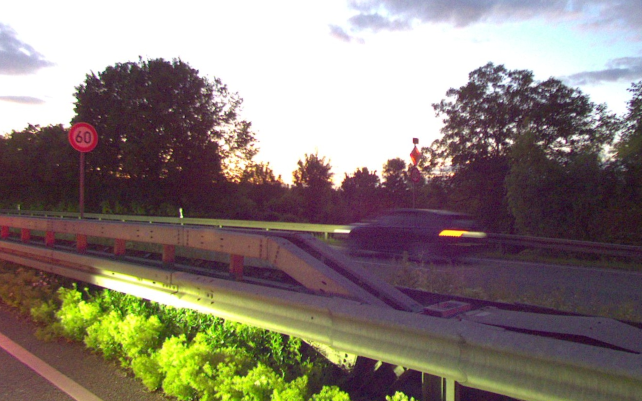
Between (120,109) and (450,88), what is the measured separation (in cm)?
2364

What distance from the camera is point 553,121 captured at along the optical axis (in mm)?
30291

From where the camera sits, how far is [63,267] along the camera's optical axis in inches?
273

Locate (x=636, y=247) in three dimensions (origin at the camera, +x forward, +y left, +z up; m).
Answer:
(15.26, -10.05, -1.47)

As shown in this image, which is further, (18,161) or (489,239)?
(18,161)

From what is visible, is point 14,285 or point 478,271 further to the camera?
point 478,271

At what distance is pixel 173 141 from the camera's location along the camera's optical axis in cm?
3724

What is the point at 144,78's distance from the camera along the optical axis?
124ft

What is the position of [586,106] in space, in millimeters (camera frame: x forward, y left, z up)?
(30527, -16915, 5815)

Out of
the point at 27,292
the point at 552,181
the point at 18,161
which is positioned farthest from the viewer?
the point at 18,161

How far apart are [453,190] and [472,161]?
2410 mm

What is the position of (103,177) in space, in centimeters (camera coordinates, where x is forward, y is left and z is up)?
(4450, 1871, 194)

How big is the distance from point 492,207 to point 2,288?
30736mm

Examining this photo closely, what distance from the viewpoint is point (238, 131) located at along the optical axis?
118 feet

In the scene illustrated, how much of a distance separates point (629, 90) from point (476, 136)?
18323mm

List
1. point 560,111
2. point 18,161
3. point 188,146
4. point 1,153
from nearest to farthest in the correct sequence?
1. point 560,111
2. point 188,146
3. point 18,161
4. point 1,153

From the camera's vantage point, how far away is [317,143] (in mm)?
43305

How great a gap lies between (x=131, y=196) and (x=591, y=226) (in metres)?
32.9

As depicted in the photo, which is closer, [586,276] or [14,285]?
[14,285]

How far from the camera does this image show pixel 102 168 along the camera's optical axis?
39.6 meters

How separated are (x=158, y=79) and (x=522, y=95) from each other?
24.6 metres

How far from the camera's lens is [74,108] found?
3981 cm

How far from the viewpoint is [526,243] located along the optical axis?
14.8 meters
